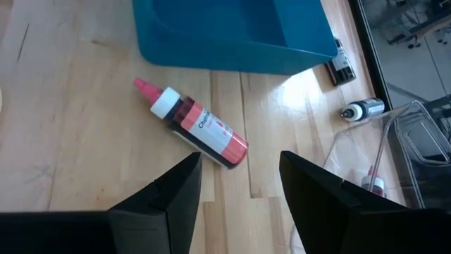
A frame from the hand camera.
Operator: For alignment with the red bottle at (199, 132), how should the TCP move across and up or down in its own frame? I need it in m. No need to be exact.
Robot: left 0.03 meters and down 0.02 meters
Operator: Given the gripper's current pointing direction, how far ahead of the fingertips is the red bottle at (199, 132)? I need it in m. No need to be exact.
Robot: 0.09 meters
